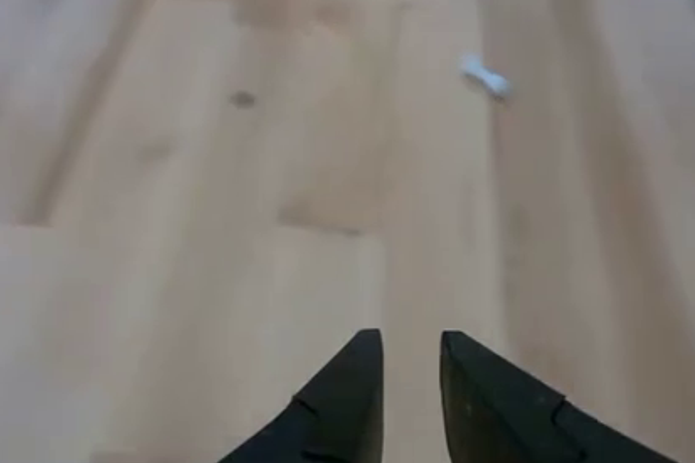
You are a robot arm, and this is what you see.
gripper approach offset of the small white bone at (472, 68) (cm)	19.8
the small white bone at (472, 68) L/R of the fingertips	right
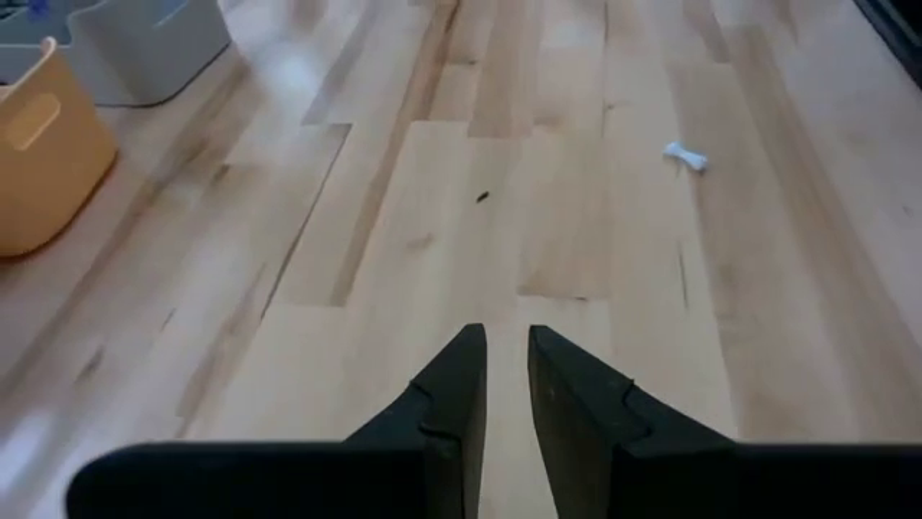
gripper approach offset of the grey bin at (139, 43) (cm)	30.1
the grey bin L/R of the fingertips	left
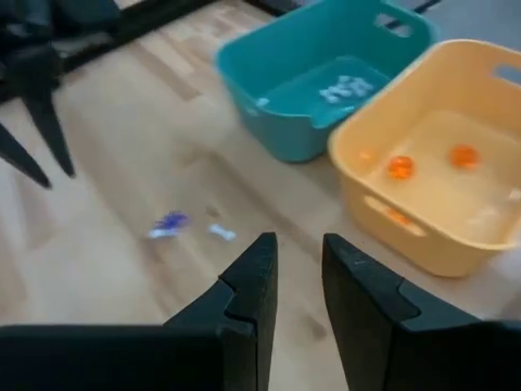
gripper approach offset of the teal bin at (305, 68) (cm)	37.3
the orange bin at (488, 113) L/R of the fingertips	right
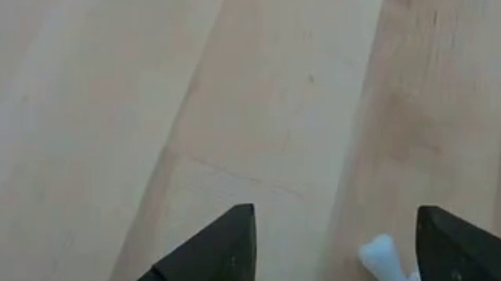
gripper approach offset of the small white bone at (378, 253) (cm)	1.3
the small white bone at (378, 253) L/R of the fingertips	right
